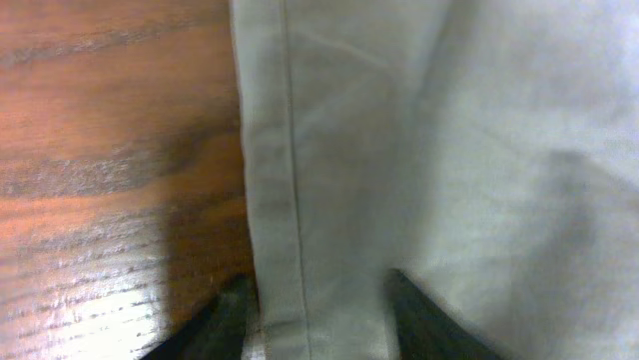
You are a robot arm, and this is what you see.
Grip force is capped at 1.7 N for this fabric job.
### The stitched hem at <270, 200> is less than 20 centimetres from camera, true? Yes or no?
Yes

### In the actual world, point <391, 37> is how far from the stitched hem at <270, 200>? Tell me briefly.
It's about 6.3 centimetres.

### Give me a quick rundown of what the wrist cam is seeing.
A piece of grey-green cloth with a stitched edge lies on a dark reddish-brown wood surface. The cloth fills most of the right side, with bare wood grain on the left. Blurry dark shapes show along the bottom, and the image is soft overall.

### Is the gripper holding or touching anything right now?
Can't tell from this view

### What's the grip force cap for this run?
1.7 N

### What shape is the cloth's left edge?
Nearly straight, slightly slanted

